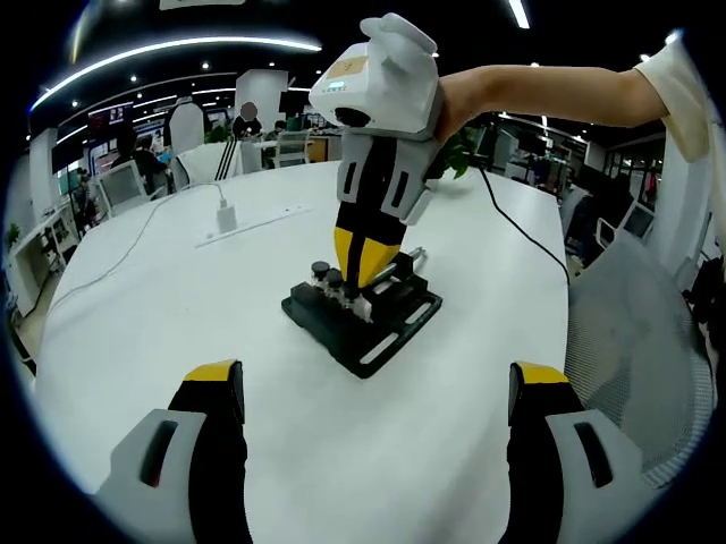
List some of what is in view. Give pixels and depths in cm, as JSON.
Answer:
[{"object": "vials", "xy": [330, 279], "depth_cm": 21.8}]

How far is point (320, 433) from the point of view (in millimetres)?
149

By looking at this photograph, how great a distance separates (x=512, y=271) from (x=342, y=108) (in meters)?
0.391

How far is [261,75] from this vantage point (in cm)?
373.6

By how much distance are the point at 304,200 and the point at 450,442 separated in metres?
0.615

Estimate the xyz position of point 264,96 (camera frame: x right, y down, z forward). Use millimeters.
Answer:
(-2408, -3752, 4045)

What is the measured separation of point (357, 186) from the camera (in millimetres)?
183

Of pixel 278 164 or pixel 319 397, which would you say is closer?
pixel 319 397

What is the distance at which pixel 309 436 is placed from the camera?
14.5cm

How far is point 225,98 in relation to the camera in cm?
396.2

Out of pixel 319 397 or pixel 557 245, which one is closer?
pixel 319 397

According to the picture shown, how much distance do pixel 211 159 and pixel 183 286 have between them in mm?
880

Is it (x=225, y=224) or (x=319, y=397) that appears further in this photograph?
(x=225, y=224)

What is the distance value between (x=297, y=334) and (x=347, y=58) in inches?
9.54

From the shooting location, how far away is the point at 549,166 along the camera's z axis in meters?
3.394

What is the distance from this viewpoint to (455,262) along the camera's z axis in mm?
391

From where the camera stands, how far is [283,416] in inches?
6.16

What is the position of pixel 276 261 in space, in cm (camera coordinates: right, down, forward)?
(-14.8, -0.4, 35.1)
